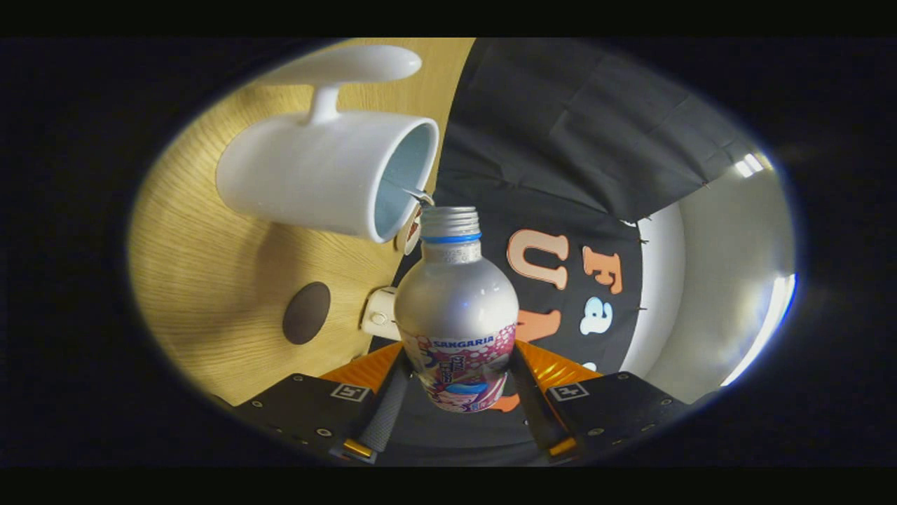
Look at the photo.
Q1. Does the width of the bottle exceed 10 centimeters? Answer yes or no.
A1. no

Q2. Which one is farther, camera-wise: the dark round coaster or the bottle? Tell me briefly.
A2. Farther: the dark round coaster

